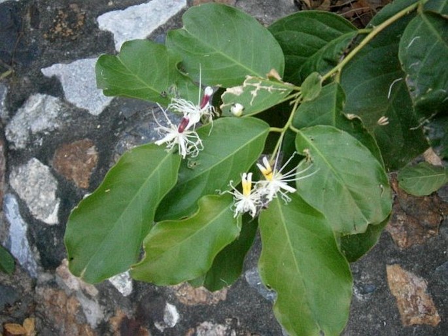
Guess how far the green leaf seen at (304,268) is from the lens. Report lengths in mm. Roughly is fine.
596 millimeters.

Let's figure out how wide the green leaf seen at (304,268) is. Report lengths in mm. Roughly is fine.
52 millimeters.

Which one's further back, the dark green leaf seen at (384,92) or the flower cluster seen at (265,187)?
The dark green leaf.

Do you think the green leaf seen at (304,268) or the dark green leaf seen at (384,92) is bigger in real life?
The dark green leaf.

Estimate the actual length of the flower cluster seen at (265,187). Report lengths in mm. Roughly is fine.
55 millimeters.

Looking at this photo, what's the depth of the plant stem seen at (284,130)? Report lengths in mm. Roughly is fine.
633 millimeters.

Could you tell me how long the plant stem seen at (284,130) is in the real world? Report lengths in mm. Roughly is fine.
45 millimeters.

